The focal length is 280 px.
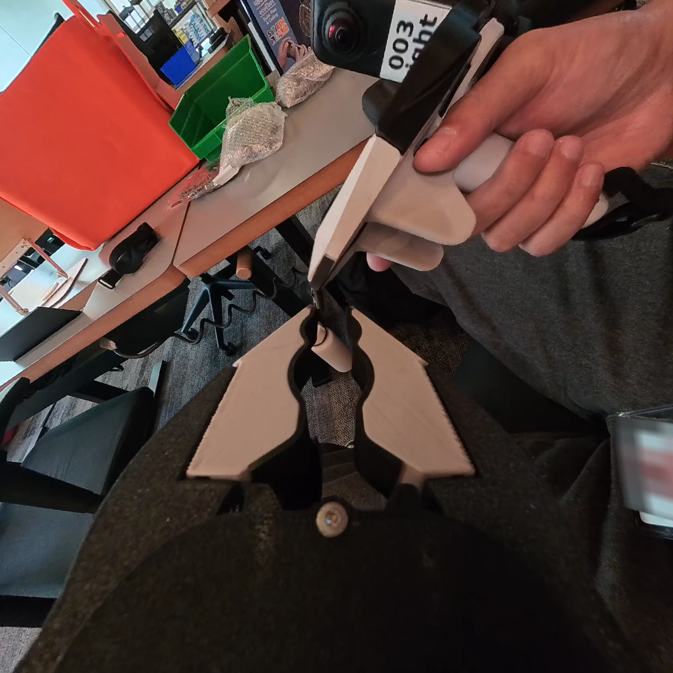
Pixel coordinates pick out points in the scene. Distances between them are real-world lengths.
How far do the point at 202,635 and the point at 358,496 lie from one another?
0.250 m

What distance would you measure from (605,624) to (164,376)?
1.865 meters

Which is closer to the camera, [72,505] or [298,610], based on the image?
[298,610]

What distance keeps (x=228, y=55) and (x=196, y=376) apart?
1.260 m

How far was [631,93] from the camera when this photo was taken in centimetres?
13.1

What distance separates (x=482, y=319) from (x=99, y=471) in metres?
0.853

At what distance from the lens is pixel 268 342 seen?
105mm

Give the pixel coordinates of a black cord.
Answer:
(323,337)

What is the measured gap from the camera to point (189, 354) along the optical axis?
5.196ft

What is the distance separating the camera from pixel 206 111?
76.1 cm

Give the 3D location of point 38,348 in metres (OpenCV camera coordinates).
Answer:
(-0.626, 0.025, 0.593)

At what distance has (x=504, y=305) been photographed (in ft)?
0.955

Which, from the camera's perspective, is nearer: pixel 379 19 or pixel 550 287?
pixel 379 19

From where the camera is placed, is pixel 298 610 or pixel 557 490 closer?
pixel 298 610

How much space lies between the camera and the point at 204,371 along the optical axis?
4.754 feet

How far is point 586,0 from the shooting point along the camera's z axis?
275 mm

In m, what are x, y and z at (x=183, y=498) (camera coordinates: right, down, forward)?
(-0.031, 0.033, 0.058)

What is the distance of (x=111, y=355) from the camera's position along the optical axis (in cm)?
64.3
